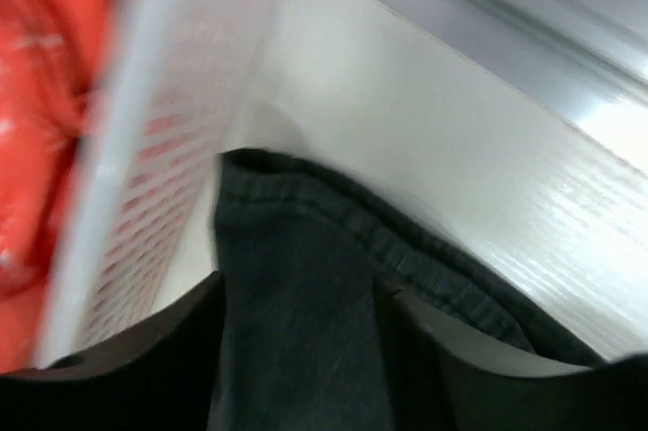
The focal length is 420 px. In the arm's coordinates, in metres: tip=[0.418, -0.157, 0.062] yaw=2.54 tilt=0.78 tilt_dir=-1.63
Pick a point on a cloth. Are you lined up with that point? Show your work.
Cloth: pixel (300, 409)
Where the gripper would land if lowered vertically: (341, 251)
Gap right in the image ≈ -0.020 m
Gap up in the image ≈ -0.087 m
Image right, in the arm's axes = (cos(yaw), sin(yaw)) = (cos(2.54), sin(2.54)) = (-0.824, 0.566)
Image up, in the arm's axes = (-sin(yaw), cos(yaw)) = (-0.566, -0.824)
Move = gap right * image right + gap up * image up = -0.020 * (-0.824, 0.566) + (-0.087) * (-0.566, -0.824) = (0.066, 0.060) m
New position = tip + move = (0.418, -0.157) + (0.066, 0.060) = (0.484, -0.097) m
Distance to move = sqrt(0.066^2 + 0.060^2) = 0.089 m
Lined up (within 0.02 m)? 0.089 >= 0.02, so no
